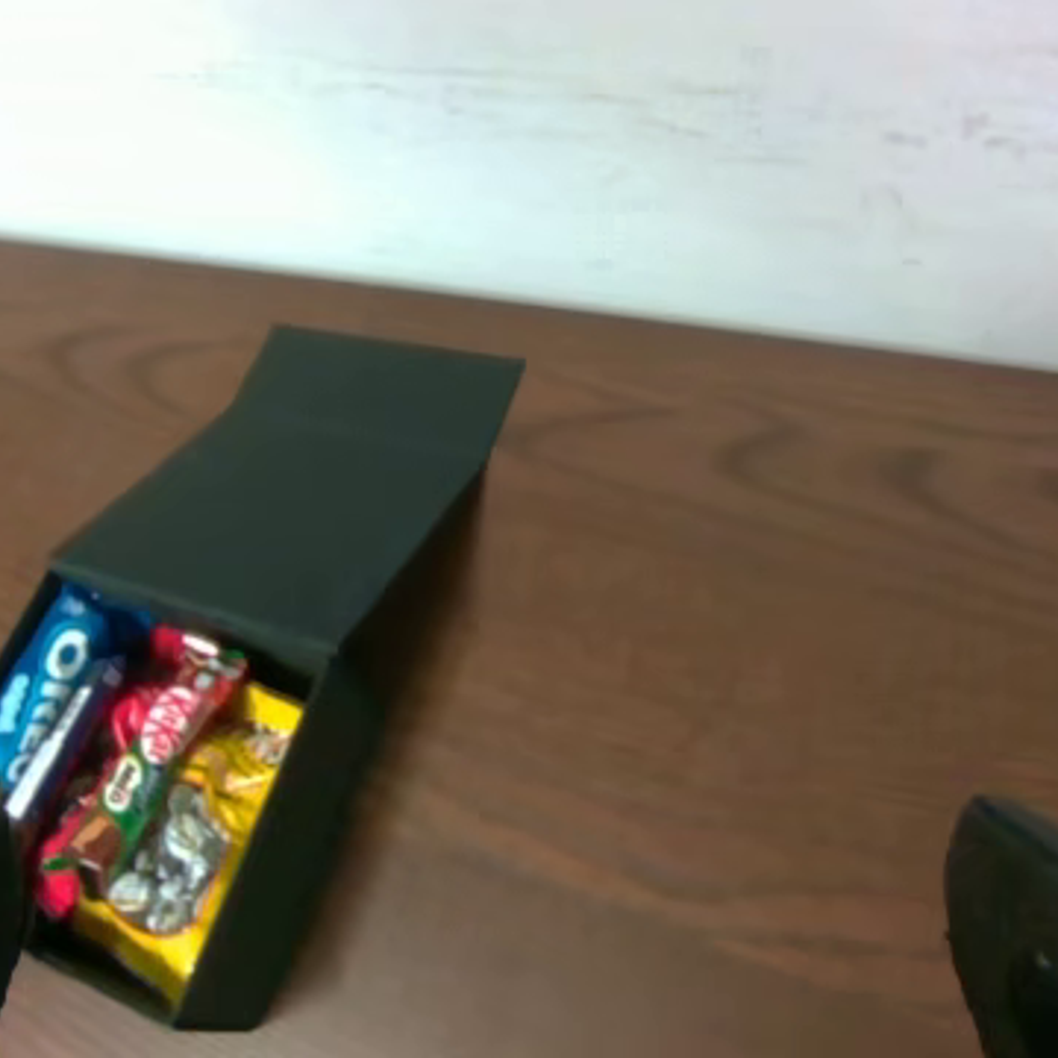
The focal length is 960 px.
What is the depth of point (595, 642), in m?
0.53
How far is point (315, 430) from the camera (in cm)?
63.9
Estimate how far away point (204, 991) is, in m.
0.43
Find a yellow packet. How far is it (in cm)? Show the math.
Pixel: (148, 924)
Edges: (123, 963), (249, 685)
Size in the image = sqrt((249 - 123)**2 + (963 - 685)**2) = 305 px
Real size ~ 15.0 cm
Distance from the camera = focal length * real size / size in the image = 960 * 15.0 / 305 = 47.2 cm
